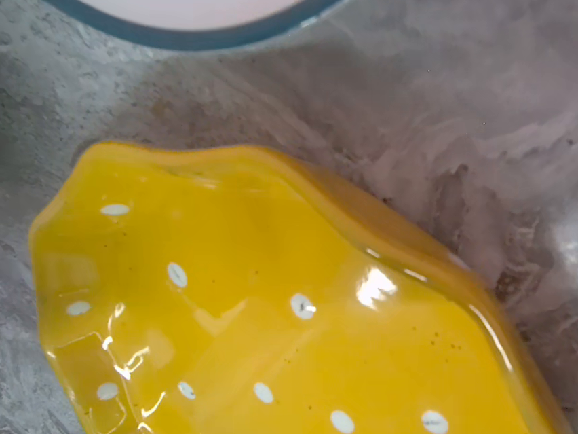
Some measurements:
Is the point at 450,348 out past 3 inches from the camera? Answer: yes
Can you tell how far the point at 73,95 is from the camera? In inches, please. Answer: roughly 6.8 inches
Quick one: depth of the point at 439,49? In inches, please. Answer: roughly 3.6 inches
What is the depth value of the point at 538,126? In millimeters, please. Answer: roughly 83 millimeters
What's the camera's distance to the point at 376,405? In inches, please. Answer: roughly 5.2 inches
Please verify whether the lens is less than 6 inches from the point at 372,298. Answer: yes
